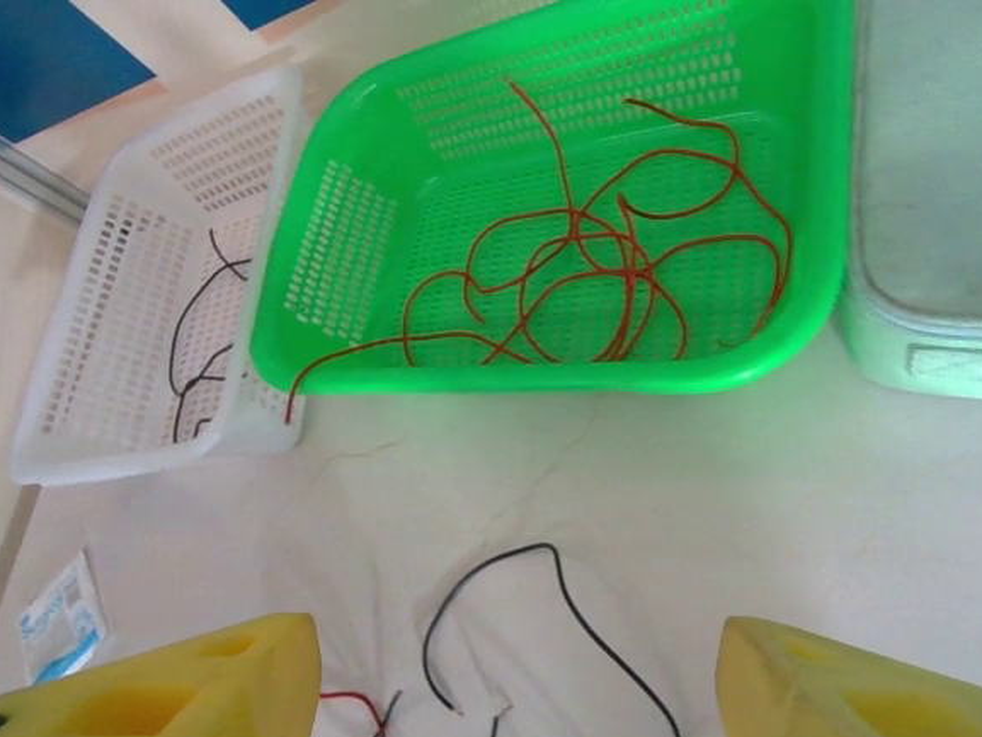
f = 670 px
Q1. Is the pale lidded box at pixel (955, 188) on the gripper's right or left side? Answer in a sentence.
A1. From the hand's current position, the pale lidded box at pixel (955, 188) is to the right.

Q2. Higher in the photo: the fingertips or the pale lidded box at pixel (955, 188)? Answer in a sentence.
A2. In the photo, the pale lidded box at pixel (955, 188) appears higher than the fingertips.

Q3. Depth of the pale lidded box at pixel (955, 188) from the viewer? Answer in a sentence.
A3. From the lens, the pale lidded box at pixel (955, 188) is about 0.279 meters away.

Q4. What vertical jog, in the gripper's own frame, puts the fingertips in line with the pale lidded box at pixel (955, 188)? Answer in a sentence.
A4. Measured in the wrist cam image, the pale lidded box at pixel (955, 188)'s vertical distance from the end effector's aim line is 0.030 meters up.

